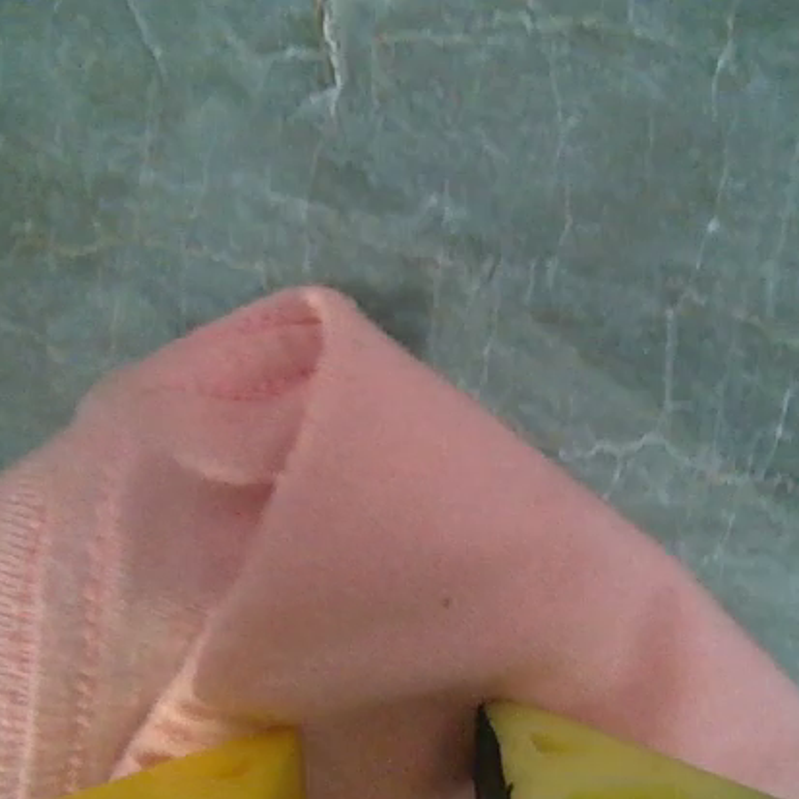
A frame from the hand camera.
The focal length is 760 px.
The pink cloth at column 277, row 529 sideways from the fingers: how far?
1.2 centimetres left
